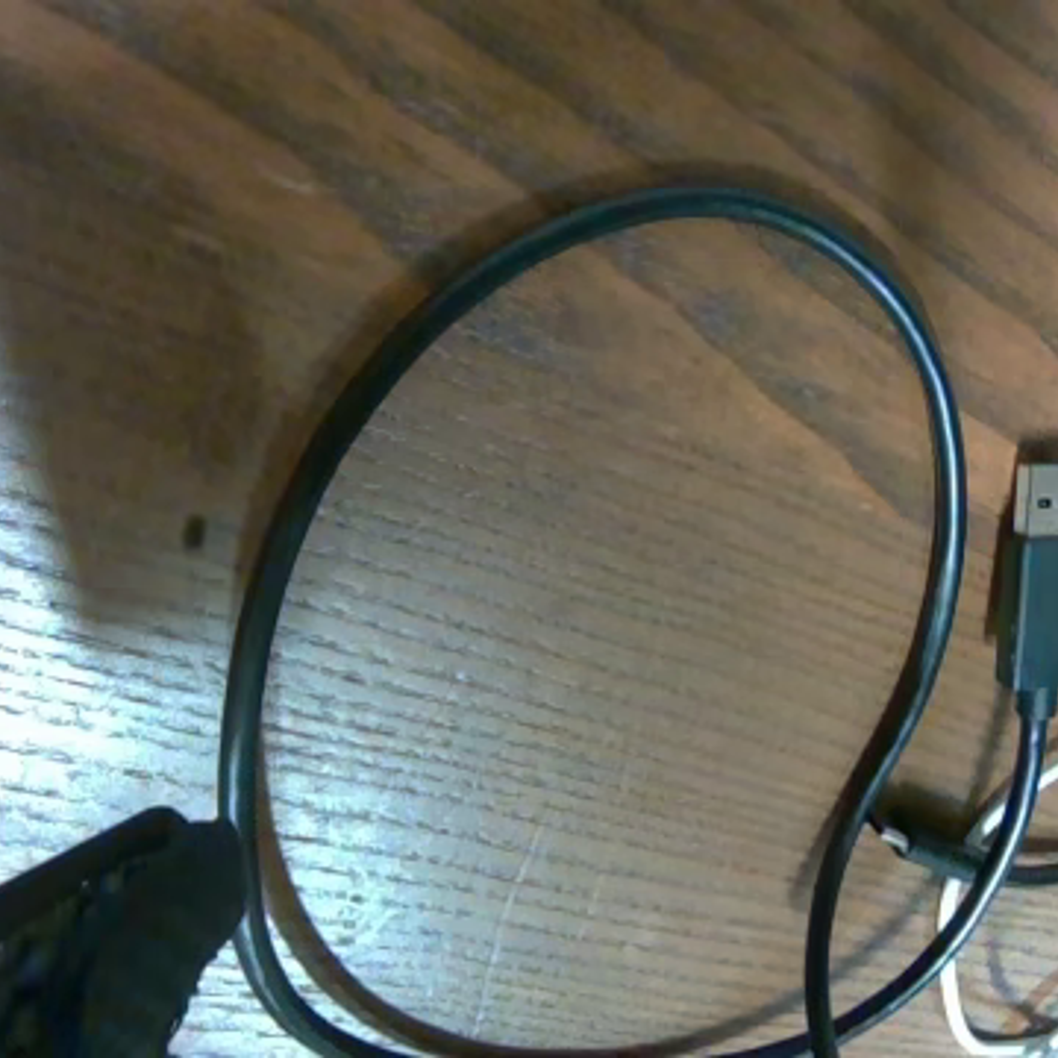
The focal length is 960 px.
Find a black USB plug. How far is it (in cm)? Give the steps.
Location: (1047, 562)
Endpoints: (1046, 465), (1046, 718)
Size in the image = 718 - 465 = 253 px
True size ≈ 4.7 cm
Depth = focal length * true size / size in the image = 960 * 4.7 / 253 = 17.8 cm
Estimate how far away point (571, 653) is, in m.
0.148
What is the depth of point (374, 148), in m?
0.116
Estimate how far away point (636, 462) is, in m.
0.141
